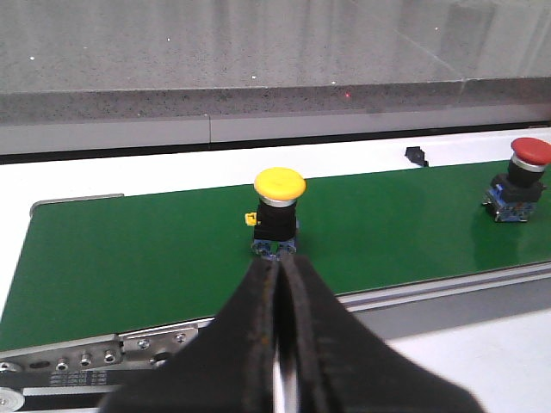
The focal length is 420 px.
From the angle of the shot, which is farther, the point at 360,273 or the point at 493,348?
the point at 493,348

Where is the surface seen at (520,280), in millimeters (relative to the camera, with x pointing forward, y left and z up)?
(370, -211, -79)

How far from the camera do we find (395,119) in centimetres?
65.5

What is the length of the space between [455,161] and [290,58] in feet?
0.963

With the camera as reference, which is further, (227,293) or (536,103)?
(536,103)

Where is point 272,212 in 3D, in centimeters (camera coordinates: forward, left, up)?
(32.1, 0.3, -1.8)

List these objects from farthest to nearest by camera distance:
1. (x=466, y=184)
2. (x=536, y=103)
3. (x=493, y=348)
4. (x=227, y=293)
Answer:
(x=536, y=103), (x=466, y=184), (x=493, y=348), (x=227, y=293)

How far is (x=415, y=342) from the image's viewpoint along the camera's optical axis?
375mm

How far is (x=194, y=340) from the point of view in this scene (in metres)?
0.071

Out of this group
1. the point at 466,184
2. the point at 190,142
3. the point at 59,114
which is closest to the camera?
the point at 466,184

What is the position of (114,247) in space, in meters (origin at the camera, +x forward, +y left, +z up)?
(0.352, 0.133, -0.048)

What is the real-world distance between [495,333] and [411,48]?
20.48 inches

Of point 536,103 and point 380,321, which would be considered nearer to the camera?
point 380,321

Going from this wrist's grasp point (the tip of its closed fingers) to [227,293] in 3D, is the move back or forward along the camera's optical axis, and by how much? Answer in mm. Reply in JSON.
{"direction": "forward", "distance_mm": 204}

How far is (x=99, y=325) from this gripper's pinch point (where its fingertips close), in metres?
0.221

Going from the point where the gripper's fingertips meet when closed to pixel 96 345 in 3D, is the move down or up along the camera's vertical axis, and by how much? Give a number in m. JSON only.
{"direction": "down", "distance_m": 0.070}

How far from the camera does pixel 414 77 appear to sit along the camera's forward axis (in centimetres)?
63.4

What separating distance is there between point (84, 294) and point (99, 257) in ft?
0.123

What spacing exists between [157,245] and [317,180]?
0.591ft

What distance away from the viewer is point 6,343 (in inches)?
10.82

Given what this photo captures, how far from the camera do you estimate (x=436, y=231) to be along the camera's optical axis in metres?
0.395

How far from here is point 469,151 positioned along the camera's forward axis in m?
0.663

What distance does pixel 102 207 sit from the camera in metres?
0.390

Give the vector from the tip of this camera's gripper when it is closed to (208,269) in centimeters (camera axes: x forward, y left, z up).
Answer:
(22.3, 5.3, -3.1)

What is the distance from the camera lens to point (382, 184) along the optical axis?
0.451 metres

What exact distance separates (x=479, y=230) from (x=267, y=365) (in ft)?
1.277

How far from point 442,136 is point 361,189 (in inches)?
12.62
